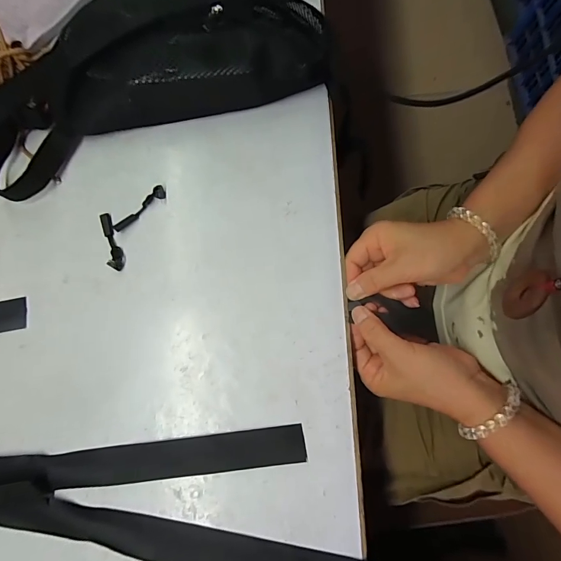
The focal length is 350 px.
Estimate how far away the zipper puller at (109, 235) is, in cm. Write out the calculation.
Endpoints: (108, 213), (117, 271)
Actual size ≈ 5.8 cm
Apparent size = √((117 - 108)² + (271 - 213)²) = 59 px
Depth = focal length · actual size / apparent size = 350 · 5.8 / 59 = 34.4 cm
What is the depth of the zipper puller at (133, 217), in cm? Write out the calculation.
Endpoints: (113, 228), (165, 189)
Actual size ≈ 6.6 cm
Apparent size = √((165 - 113)² + (228 - 189)²) = 65 px
Depth = focal length · actual size / apparent size = 350 · 6.6 / 65 = 35.5 cm
